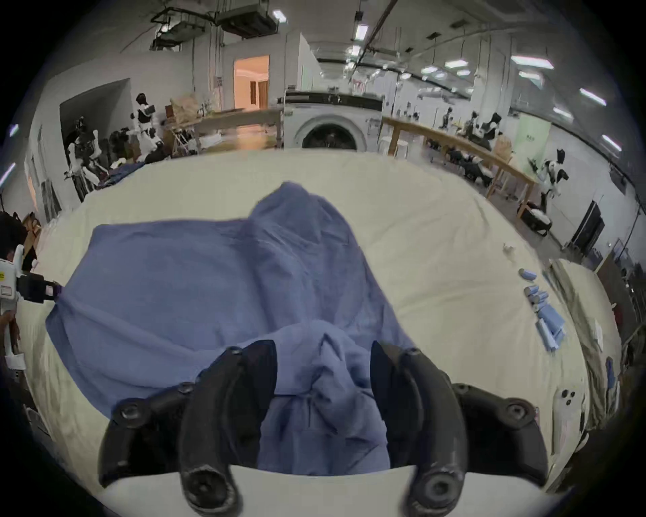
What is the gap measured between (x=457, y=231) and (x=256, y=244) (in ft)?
1.307

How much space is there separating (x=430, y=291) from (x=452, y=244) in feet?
0.479

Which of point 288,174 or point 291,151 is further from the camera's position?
point 291,151

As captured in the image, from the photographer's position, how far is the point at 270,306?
0.187 meters

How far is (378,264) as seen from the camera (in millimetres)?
264

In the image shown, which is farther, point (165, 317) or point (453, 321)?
point (453, 321)

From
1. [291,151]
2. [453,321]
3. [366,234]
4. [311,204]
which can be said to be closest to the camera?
[453,321]

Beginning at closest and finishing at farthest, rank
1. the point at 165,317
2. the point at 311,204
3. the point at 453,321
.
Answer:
the point at 165,317 → the point at 453,321 → the point at 311,204

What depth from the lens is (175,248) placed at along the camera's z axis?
0.240m

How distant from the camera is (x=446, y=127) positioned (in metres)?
4.074

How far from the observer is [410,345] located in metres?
0.168

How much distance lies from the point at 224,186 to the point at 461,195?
724mm

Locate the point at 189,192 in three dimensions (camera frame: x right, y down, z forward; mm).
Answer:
(-349, -175, 405)

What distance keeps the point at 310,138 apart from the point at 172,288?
1169 millimetres

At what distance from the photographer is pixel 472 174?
2.691 meters

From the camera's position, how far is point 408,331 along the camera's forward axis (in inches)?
7.61

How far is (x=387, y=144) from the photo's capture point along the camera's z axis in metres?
1.070

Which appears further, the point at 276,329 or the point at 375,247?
the point at 375,247

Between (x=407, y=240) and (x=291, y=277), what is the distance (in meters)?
0.216

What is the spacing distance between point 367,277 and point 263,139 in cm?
176.0

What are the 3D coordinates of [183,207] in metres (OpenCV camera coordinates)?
(-0.317, -0.117, 0.350)

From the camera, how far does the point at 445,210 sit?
0.409 m

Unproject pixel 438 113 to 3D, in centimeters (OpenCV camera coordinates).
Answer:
(375.1, -471.3, 428.1)
